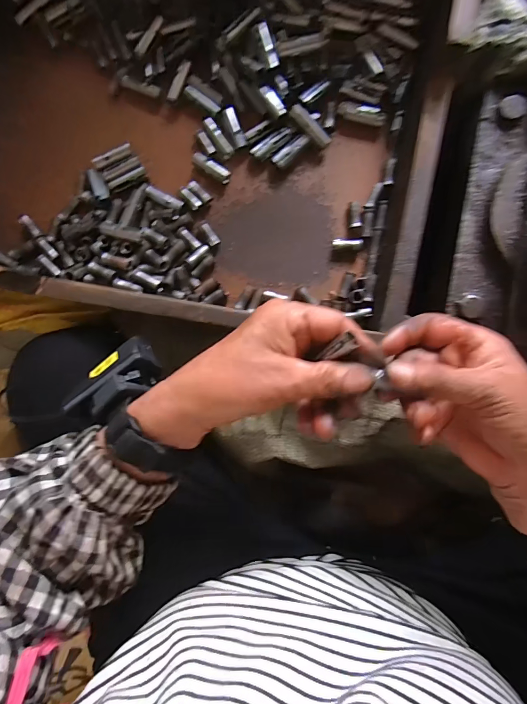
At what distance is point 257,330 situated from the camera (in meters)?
0.227

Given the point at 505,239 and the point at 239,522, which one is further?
the point at 239,522

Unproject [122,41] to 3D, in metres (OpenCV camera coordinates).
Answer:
(-0.129, -0.282, 0.345)

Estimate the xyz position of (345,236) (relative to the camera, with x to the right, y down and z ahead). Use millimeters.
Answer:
(77, -109, 357)

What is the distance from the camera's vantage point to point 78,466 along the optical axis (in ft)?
0.794

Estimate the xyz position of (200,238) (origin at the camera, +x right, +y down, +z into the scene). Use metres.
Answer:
(-0.059, -0.108, 0.358)

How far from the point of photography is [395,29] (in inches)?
12.92

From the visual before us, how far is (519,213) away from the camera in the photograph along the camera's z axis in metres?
0.306

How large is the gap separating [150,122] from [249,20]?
0.121 m

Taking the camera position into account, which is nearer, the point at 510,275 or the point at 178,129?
the point at 510,275

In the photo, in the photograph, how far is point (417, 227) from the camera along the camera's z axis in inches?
12.02

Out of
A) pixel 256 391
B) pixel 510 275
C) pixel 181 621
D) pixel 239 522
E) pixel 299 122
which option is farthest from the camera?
pixel 239 522

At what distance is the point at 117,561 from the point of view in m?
0.271

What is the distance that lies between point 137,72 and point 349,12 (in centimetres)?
19.5

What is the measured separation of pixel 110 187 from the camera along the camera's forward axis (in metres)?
0.352

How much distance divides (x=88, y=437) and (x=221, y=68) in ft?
1.100

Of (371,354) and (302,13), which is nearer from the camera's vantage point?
(371,354)

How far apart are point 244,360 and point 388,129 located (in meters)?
0.279

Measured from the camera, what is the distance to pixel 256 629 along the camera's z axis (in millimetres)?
254

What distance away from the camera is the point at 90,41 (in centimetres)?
34.9

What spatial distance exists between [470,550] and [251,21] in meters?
0.571

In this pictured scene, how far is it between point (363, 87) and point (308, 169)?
82 mm

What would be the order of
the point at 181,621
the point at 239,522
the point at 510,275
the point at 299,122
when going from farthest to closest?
1. the point at 239,522
2. the point at 299,122
3. the point at 510,275
4. the point at 181,621
